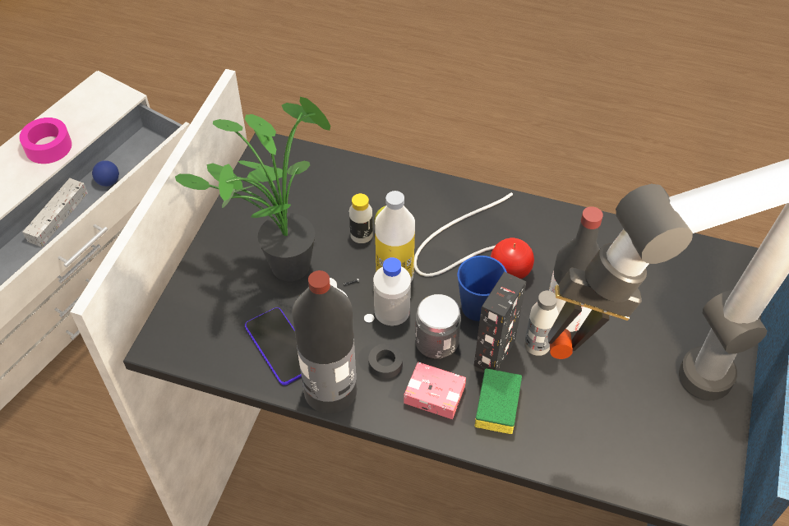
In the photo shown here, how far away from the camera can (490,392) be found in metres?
1.531

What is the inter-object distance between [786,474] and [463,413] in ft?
1.622

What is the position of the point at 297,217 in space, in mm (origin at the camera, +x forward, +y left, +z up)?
(1678, 173, 81)

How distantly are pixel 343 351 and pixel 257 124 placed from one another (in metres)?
0.362

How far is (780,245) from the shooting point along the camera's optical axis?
127.9 cm

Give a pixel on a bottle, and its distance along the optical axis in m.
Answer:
(395, 233), 1.572 m

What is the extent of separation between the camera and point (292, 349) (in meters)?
1.607

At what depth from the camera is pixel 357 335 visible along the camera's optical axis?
1634 millimetres

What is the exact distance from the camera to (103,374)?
1647 mm

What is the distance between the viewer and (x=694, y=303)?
1.676m

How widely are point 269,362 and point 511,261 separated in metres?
0.453

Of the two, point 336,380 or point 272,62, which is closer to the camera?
point 336,380

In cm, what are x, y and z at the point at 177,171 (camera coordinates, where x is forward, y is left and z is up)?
(170.2, 39.1, 16.5)

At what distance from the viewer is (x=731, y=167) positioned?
3.133 meters

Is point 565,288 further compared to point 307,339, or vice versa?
point 307,339

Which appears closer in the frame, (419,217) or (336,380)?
(336,380)

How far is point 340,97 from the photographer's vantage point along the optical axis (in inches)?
131.19

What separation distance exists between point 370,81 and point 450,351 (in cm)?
196.5
